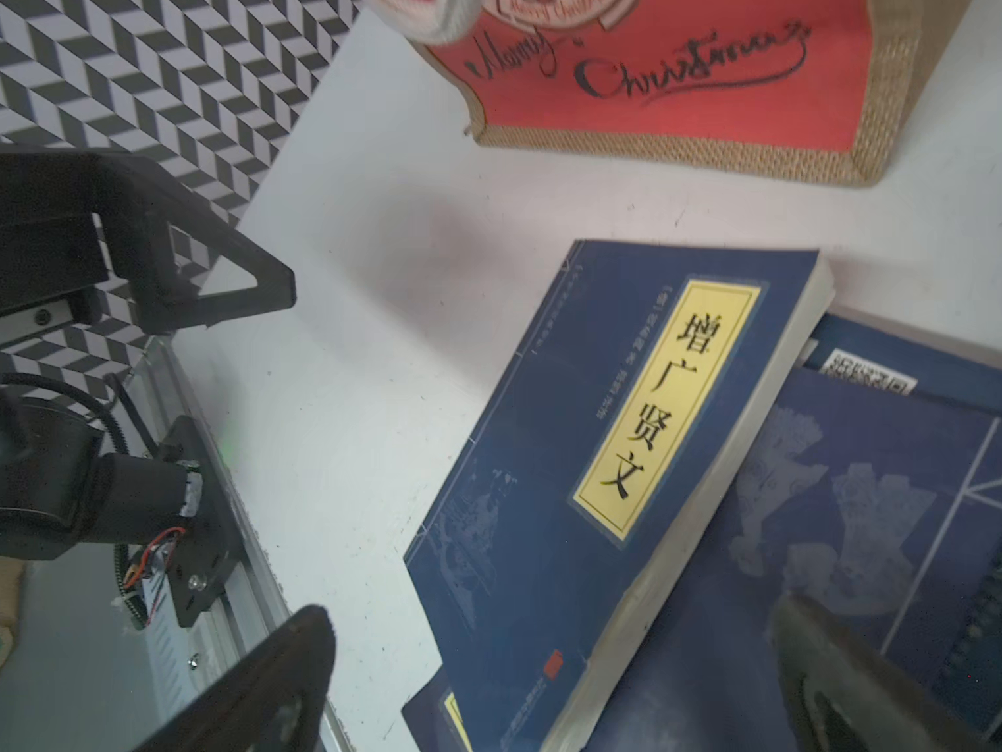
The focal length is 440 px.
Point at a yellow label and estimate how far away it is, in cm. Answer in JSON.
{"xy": [686, 359], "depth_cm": 15.4}
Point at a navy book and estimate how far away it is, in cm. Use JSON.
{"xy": [594, 469], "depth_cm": 16.2}
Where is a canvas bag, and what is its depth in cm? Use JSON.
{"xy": [762, 68], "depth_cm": 17.1}
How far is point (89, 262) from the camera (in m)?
0.172
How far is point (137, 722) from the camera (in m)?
0.314
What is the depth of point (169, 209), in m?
0.168
